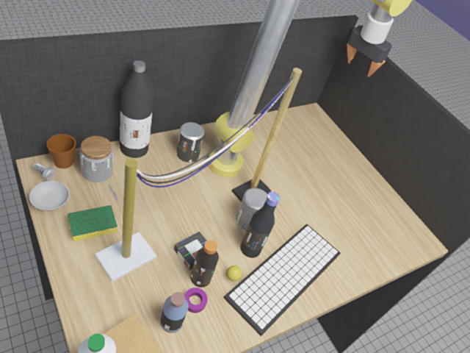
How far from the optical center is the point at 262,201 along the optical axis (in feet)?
3.80

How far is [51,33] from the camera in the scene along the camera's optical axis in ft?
10.26

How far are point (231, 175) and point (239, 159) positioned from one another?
0.201ft

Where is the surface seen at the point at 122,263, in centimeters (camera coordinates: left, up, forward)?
(27.8, -21.5, 105.2)

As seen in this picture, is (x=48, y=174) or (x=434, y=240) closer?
(x=48, y=174)

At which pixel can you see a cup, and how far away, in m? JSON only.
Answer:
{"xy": [62, 145], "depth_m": 1.230}

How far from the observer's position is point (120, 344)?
89.7 centimetres

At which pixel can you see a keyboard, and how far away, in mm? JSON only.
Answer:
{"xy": [281, 279], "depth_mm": 1119}

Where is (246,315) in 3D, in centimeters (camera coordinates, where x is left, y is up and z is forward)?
(-2.8, -33.7, 103.3)

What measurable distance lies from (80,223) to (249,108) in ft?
1.76

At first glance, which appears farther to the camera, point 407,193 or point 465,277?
point 465,277

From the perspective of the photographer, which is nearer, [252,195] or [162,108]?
[252,195]

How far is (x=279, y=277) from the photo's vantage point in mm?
1121

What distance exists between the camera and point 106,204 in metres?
1.18

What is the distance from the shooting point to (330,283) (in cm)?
116.3

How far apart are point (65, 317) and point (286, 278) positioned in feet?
1.78

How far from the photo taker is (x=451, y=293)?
234.3 cm

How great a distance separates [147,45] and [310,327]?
151.2 centimetres

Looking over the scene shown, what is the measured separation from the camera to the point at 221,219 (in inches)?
48.29
